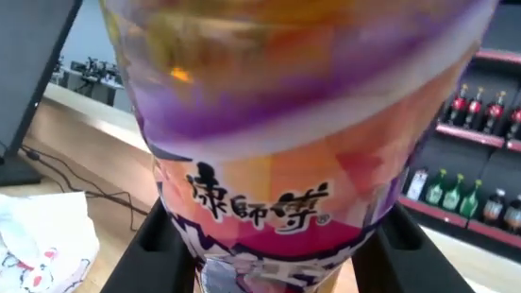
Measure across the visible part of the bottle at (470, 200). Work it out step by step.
True size ≈ 18.5 cm
Edge pixels: (463, 216), (481, 180)
Size in the image = √((481 − 463)² + (216 − 180)²) = 40 px
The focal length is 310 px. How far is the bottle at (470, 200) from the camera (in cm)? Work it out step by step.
Depth = focal length × true size / size in the image = 310 × 18.5 / 40 = 143.4 cm
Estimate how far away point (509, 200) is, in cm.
142.4
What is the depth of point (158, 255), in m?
0.080
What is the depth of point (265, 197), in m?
0.062
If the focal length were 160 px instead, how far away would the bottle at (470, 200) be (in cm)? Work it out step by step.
Depth = focal length × true size / size in the image = 160 × 18.5 / 40 = 74.0 cm
